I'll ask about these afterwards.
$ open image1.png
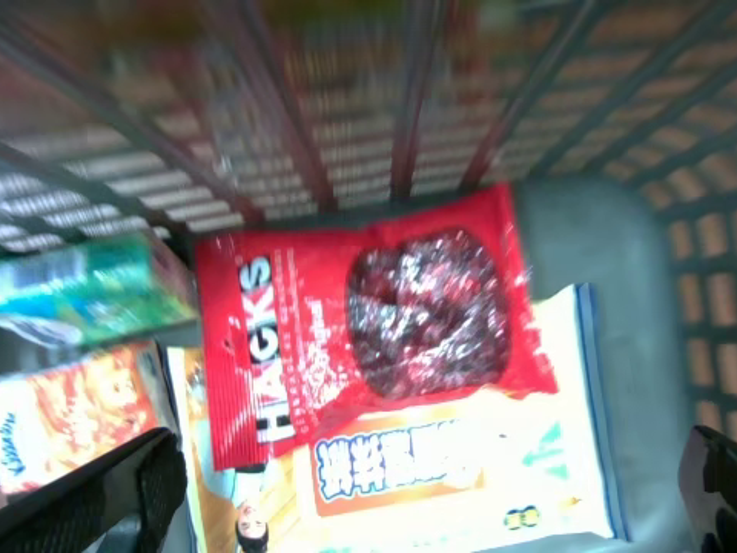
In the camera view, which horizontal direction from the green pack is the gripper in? right
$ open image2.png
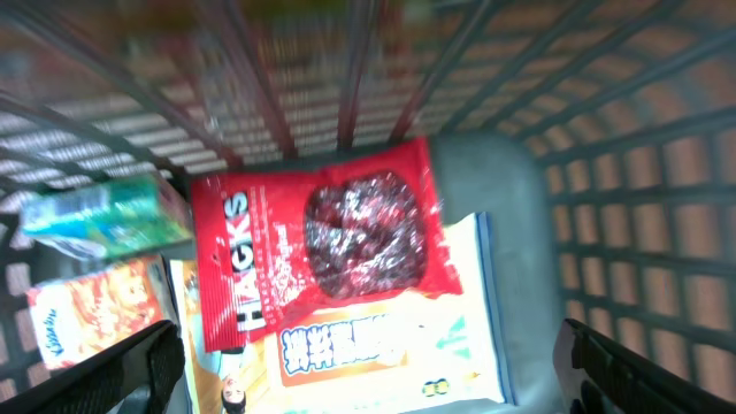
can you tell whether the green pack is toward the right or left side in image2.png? left
